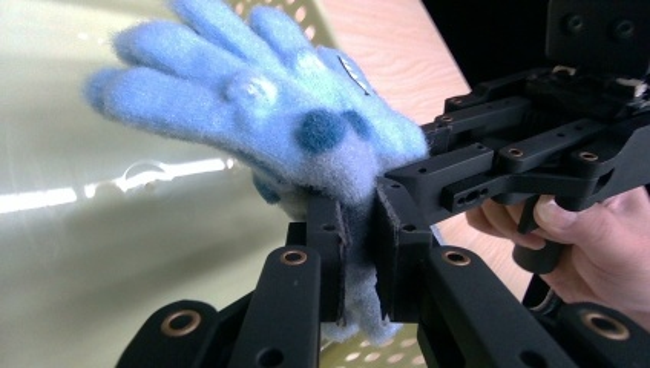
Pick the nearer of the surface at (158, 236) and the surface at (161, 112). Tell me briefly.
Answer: Looks like the surface at (161, 112).
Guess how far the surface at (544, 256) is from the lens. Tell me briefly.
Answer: Approximately 7.7 inches.
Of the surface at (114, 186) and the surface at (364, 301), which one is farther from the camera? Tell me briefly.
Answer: I think the surface at (114, 186).
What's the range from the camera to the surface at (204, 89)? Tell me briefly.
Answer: Its depth is about 3.4 inches.
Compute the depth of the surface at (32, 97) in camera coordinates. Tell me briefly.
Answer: Maybe 6.4 inches.
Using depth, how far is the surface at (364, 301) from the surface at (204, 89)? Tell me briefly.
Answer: I get 2.8 inches.
